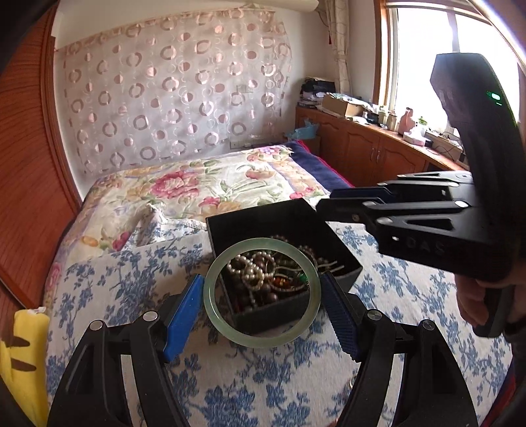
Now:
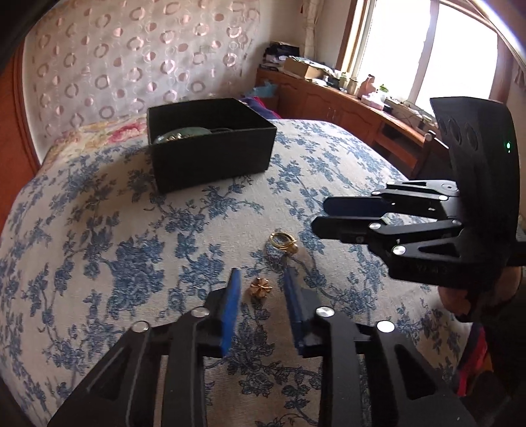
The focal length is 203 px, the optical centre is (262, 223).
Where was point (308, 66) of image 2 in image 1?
[347, 103]
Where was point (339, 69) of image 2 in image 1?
[377, 103]
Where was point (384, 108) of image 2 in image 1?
[425, 144]
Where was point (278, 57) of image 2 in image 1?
[315, 95]
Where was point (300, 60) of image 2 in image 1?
[338, 97]
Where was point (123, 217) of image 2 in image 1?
[203, 361]
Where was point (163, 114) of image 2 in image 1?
[225, 225]
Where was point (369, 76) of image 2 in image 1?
[407, 110]
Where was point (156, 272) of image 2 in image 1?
[250, 418]
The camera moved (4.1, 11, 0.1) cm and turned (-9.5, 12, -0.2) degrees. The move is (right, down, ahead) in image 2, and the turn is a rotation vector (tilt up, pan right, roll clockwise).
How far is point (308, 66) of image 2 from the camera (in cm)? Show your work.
Match in image 1: (347, 103)
Lens distortion: too large to triangulate
Depth ≈ 127.6 cm
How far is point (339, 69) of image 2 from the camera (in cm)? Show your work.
Match in image 1: (377, 103)
Lens distortion: too large to triangulate
Depth ≈ 140.1 cm
